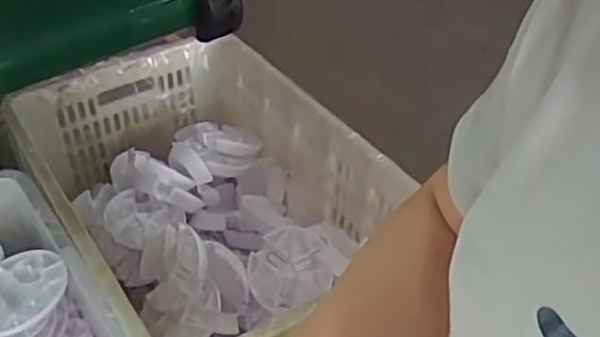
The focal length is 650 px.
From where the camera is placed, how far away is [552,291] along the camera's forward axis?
0.232 metres

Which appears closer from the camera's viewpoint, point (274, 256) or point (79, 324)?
point (79, 324)

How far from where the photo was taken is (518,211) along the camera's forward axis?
10.48 inches

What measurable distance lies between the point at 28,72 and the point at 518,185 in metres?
0.499

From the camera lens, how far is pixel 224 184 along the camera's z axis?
0.988 metres

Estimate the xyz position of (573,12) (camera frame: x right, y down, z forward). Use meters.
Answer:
(0.107, -0.061, 0.259)

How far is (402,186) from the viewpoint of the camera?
0.782 metres

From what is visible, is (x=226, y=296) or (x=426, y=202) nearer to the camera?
(x=426, y=202)

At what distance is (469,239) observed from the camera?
0.289m

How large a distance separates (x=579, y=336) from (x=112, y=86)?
0.836 metres

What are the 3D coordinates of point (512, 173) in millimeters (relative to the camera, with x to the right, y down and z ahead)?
(89, 2, 275)

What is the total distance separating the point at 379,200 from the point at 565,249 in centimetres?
57.3

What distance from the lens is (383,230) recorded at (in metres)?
0.449

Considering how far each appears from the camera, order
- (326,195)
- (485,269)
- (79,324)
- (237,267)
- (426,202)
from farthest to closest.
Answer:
1. (326,195)
2. (237,267)
3. (79,324)
4. (426,202)
5. (485,269)

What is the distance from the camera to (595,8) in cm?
24.9

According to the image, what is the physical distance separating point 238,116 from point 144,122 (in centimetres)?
14.9

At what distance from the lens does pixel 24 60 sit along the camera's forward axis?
618 millimetres

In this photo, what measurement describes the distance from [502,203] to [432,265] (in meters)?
0.144

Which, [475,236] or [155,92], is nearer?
[475,236]

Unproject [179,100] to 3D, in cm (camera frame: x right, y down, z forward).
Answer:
(-19.0, -10.7, 101.6)

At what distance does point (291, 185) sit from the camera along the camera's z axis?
941mm

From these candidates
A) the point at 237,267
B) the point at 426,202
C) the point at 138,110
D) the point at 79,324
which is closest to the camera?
the point at 426,202

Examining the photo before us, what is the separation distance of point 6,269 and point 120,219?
0.180 m
